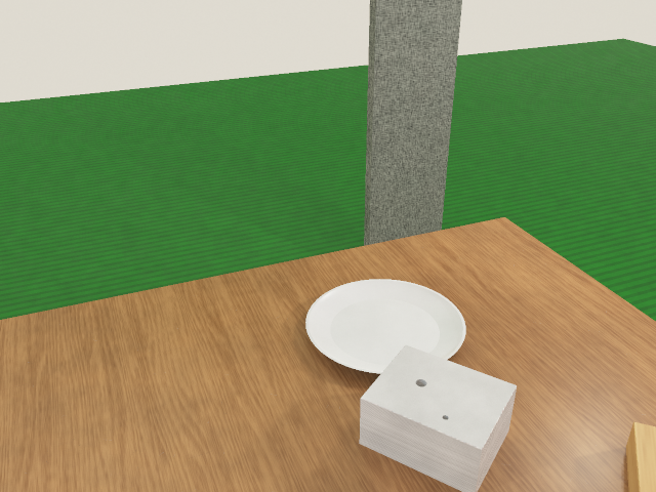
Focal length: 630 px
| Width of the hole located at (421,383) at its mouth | 1.0 cm |
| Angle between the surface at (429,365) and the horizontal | 0 degrees |
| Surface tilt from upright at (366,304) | 89 degrees |
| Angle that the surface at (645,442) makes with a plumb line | 90 degrees |
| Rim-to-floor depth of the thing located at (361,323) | 1.1 cm |
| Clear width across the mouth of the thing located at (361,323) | 16.6 cm |
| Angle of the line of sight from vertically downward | 61 degrees |
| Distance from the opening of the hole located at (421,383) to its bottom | 0.6 cm |
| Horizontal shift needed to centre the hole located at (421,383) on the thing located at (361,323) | 14.4 cm |
